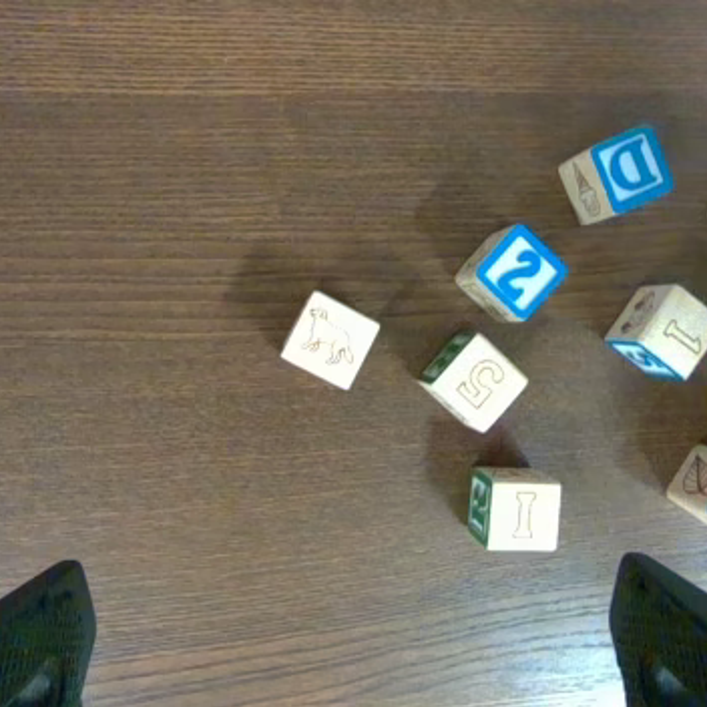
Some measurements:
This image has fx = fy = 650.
Do I correct left or right to get aligned with the numbered cube seen at <473, 380>?
Answer:
Looks like right.
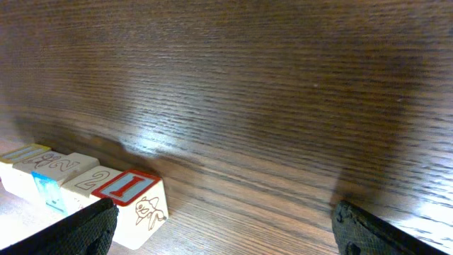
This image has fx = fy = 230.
Do I correct left or right to get aligned with the pale block seen at <136, 191>?
Answer:
Looks like left.
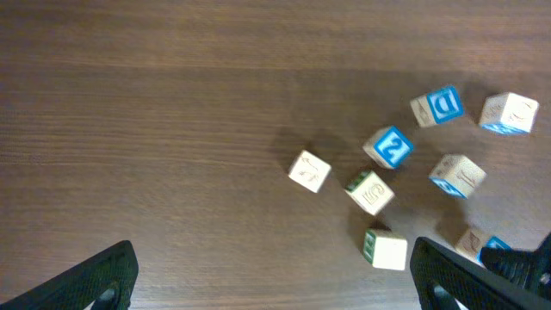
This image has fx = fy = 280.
Do I correct left or right to get aligned with the numbered cube seen at <436, 107>?
Answer:
Looks like right.
